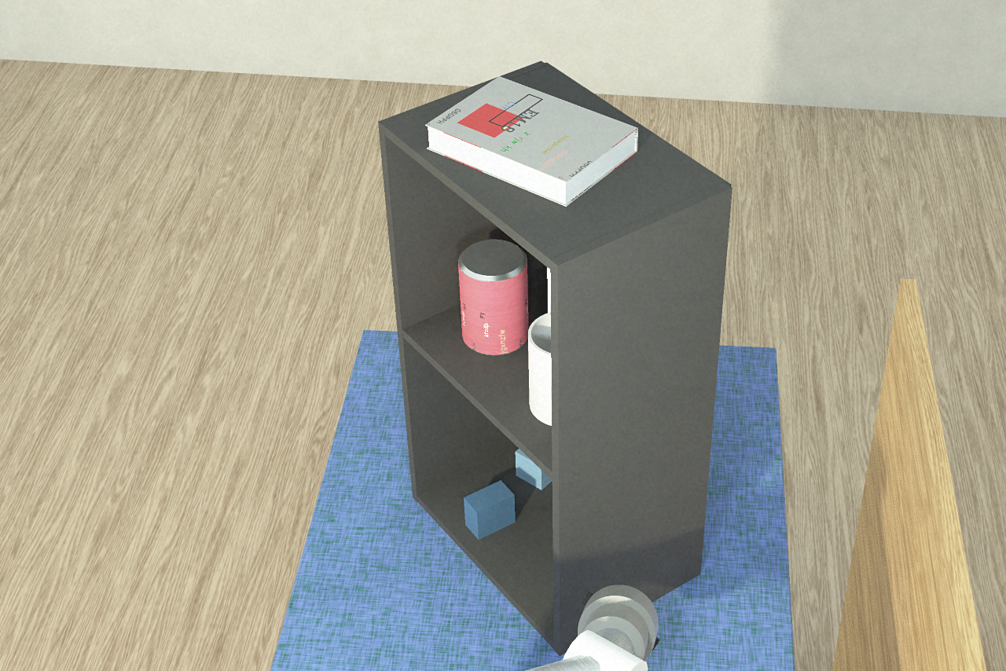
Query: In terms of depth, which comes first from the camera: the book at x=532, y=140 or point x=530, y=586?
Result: book at x=532, y=140
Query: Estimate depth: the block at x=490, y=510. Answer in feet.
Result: 5.9
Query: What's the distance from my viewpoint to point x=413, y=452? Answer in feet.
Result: 6.0
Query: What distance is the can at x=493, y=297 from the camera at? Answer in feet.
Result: 5.3
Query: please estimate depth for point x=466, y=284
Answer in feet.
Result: 5.3
